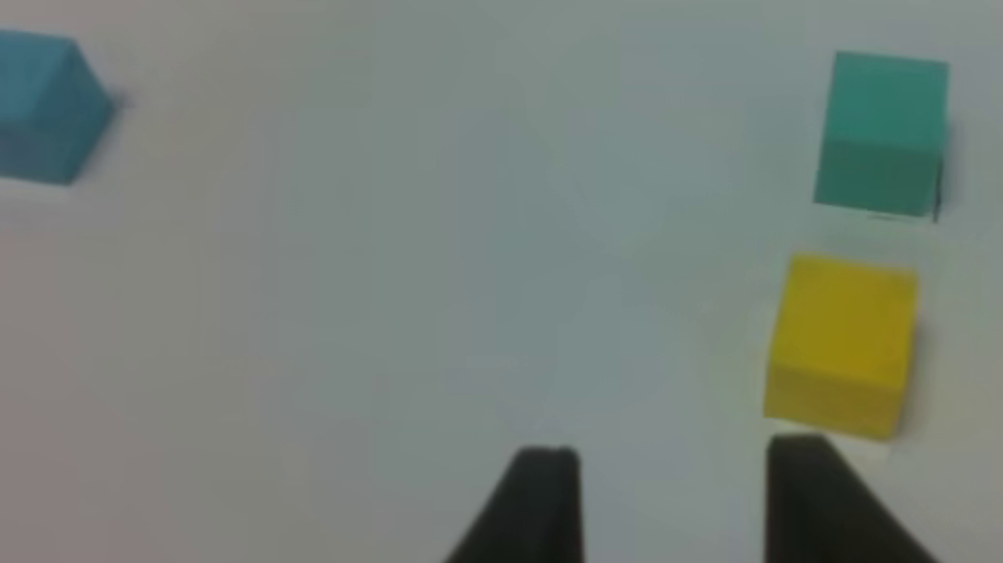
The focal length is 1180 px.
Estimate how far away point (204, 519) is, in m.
0.369
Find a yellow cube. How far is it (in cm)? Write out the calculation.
Pixel: (841, 347)
Opposite edges: (775, 336), (910, 358)
Apparent size = √((910 − 775)² + (358 − 336)²) = 137 px
Real size ≈ 4.1 cm
Distance from the camera = focal length × real size / apparent size = 1180 × 4.1 / 137 = 35.3 cm
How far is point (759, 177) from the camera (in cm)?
44.1
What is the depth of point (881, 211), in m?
0.429
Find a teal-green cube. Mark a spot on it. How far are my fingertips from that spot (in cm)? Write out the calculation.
Where the fingertips would meet: at (647, 495), depth ≈ 12.0 cm
Teal-green cube: at (883, 142), depth ≈ 40.1 cm
Forward = object depth − fingertip depth = 40.1 − 12.0 = 28.1 cm
Right of the fingertips ≈ 8.6 cm
Down from the fingertips ≈ -5.0 cm
Distance = √(forward² + right² + down²) = √(28.1² + 8.6² + (-5.0)²) = 29.8 cm
